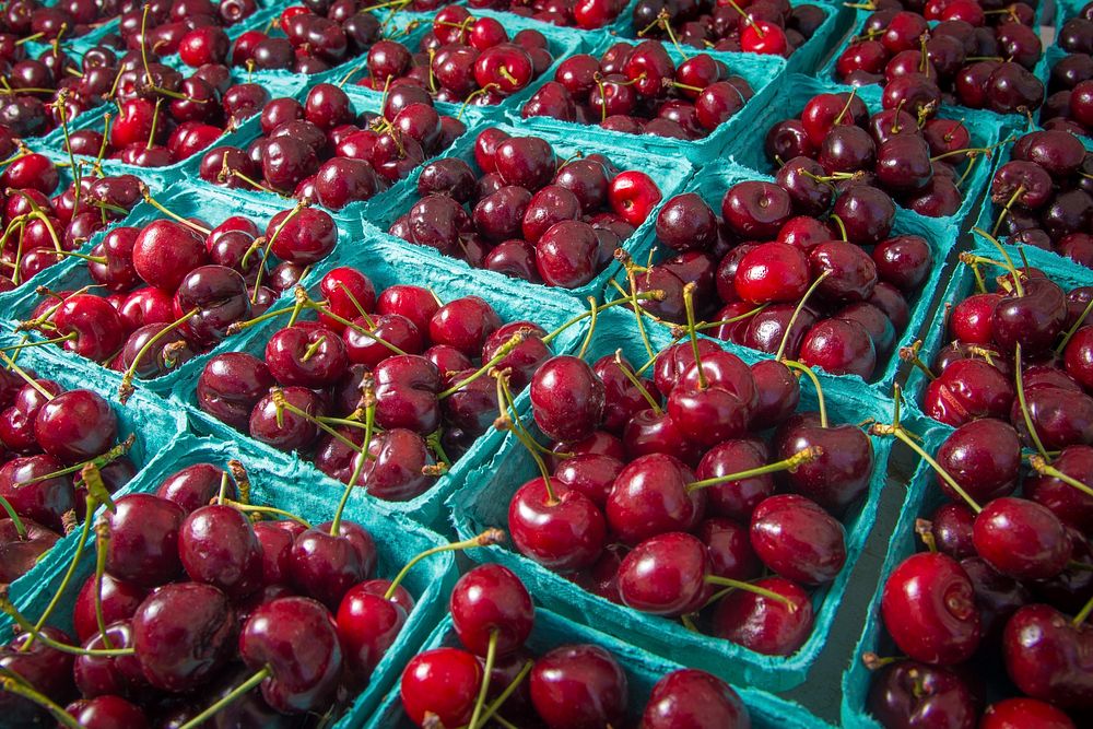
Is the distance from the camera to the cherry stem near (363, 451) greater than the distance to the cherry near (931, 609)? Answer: Yes.
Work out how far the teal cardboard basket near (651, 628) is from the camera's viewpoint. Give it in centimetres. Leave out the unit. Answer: 28.8
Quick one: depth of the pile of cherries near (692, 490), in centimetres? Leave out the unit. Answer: 29.6
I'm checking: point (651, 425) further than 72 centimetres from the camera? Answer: No.
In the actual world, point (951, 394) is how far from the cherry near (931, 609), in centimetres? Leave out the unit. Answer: 9.1
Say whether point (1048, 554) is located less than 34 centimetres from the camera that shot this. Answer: Yes.
